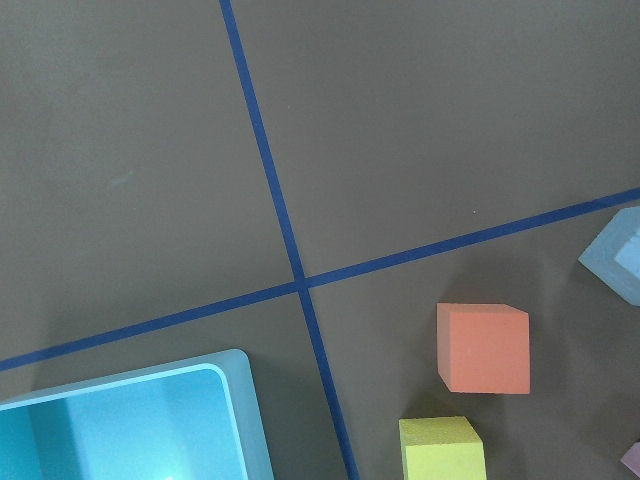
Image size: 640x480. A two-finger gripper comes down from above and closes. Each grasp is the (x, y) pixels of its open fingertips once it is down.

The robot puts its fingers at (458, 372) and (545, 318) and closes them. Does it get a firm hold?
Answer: No

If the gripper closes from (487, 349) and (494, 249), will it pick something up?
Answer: No

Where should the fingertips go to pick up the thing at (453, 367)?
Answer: [[471, 395], [484, 295]]

